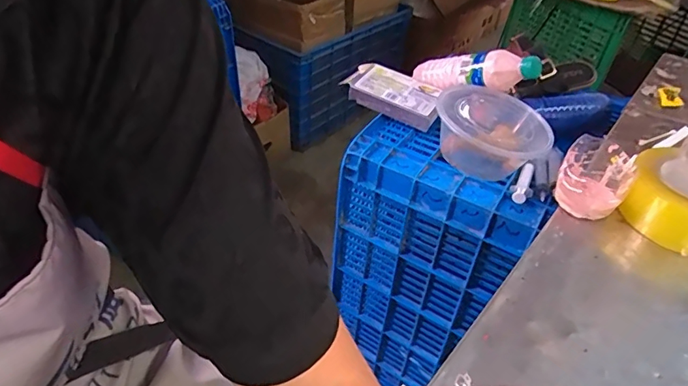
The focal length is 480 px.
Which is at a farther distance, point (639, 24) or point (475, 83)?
point (639, 24)

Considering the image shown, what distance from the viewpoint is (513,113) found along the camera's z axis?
75.9cm

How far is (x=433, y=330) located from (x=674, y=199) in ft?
1.62

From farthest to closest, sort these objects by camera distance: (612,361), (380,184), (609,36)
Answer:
(609,36)
(380,184)
(612,361)

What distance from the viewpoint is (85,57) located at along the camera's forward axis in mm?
174

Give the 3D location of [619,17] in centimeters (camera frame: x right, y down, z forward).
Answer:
(74.2, -47.2, 130.5)

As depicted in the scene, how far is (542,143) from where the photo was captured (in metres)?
0.72

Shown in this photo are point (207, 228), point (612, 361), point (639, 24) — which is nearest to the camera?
point (207, 228)

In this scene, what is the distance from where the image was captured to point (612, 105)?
32.61 inches

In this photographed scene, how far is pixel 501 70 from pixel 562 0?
90.6 cm

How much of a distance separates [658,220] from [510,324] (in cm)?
19.9

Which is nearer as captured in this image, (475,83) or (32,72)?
(32,72)

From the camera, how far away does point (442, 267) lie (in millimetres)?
773

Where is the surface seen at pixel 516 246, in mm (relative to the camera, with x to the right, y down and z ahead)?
(240, 74, 674)

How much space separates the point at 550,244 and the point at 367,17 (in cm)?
169.4

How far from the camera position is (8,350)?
0.22 meters

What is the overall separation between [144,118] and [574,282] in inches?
15.27

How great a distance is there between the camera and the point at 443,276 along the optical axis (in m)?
0.78

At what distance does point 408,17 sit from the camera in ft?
6.89

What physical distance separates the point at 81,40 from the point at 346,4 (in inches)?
65.83

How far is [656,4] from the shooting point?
1.28 meters

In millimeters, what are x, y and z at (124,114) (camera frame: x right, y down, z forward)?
(-84, -30, 186)

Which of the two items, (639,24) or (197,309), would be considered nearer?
(197,309)
